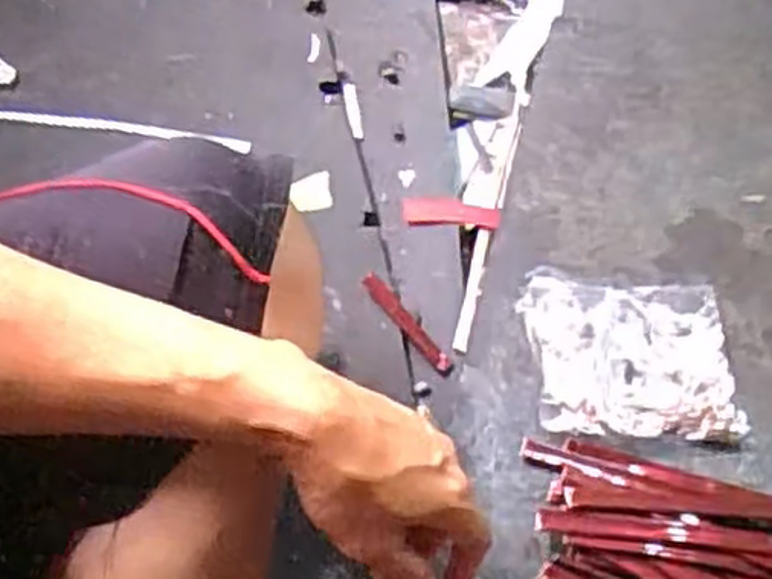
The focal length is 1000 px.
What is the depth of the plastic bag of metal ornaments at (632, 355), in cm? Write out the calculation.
Edges: (527, 275), (747, 433)
Actual size: about 18.2 cm
Apparent size = sqrt((747 - 527)^2 + (433 - 275)^2) = 271 px
Distance from the camera = focal length * actual size / apparent size = 1000 * 18.2 / 271 = 67.2 cm
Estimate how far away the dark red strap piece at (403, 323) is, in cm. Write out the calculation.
Edges: (366, 275), (449, 373)
Actual size: about 8.7 cm
Apparent size = sqrt((449 - 366)^2 + (373 - 275)^2) = 128 px
Distance from the camera = focal length * actual size / apparent size = 1000 * 8.7 / 128 = 68.0 cm
